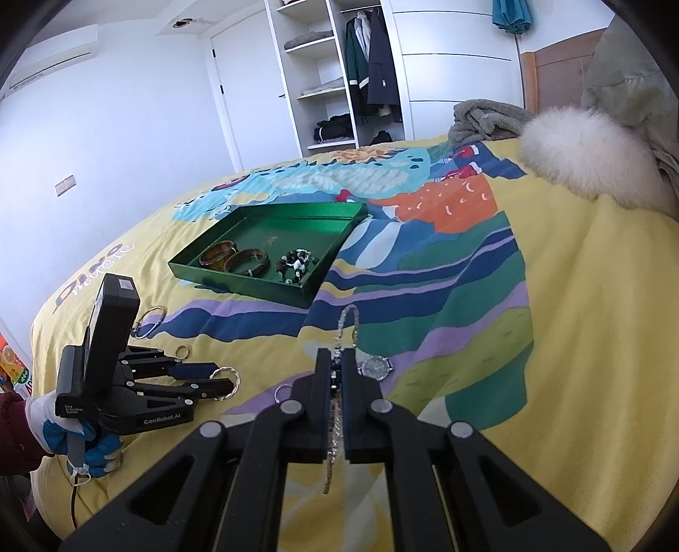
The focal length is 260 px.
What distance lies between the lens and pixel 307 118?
5.103ft

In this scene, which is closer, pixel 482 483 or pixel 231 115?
pixel 482 483

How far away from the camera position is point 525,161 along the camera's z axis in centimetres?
28.9

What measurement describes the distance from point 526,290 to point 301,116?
180.7cm

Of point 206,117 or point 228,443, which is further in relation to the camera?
point 206,117

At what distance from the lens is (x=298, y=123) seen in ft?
4.864

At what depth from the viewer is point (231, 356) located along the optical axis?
0.253 m

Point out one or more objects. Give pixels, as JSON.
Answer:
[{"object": "silver chain necklace", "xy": [340, 327]}]

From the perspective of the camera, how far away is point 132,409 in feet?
0.418

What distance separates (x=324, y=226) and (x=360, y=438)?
404 millimetres

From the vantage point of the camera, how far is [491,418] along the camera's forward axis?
0.111 metres

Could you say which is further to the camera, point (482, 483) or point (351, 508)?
point (351, 508)

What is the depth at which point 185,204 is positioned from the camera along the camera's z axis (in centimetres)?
88.4

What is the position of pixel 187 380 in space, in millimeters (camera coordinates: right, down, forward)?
(-152, 96, 222)

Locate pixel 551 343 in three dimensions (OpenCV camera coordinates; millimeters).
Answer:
(117, 31, 102)

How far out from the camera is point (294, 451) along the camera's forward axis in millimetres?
64

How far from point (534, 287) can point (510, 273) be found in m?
0.038

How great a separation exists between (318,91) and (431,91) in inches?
28.53
